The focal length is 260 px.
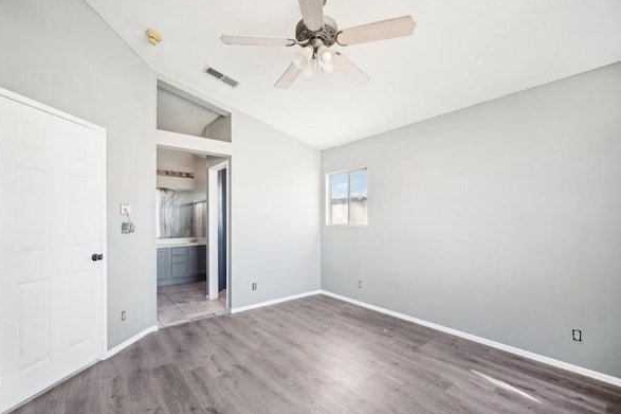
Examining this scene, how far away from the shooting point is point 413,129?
3.77 metres

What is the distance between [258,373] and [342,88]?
3.18 m

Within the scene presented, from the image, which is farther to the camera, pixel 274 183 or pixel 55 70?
pixel 274 183

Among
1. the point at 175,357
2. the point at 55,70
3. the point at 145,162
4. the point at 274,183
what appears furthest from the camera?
the point at 274,183

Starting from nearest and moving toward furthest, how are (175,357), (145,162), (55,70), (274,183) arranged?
(55,70) < (175,357) < (145,162) < (274,183)

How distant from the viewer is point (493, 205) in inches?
118

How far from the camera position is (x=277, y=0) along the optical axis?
216 centimetres

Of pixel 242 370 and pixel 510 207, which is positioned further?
pixel 510 207

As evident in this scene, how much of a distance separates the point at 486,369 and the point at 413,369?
2.22 feet

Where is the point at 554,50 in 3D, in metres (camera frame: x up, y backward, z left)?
(1.30, -2.32, -2.03)

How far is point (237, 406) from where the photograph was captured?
1910 millimetres

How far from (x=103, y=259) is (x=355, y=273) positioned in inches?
137

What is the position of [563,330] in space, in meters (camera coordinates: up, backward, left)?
(-1.17, -2.54, -2.36)

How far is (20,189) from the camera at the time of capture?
1848 mm

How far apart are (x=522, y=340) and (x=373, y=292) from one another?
1830mm

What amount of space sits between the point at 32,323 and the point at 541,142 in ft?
15.6

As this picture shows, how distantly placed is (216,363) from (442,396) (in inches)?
79.2

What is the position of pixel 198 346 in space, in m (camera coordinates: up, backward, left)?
(-1.56, -2.82, 1.26)

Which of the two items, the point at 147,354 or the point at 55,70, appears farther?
the point at 147,354

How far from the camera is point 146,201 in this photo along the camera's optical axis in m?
3.13

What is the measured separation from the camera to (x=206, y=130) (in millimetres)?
4859

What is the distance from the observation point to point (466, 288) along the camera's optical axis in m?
3.18

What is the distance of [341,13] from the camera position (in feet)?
7.21
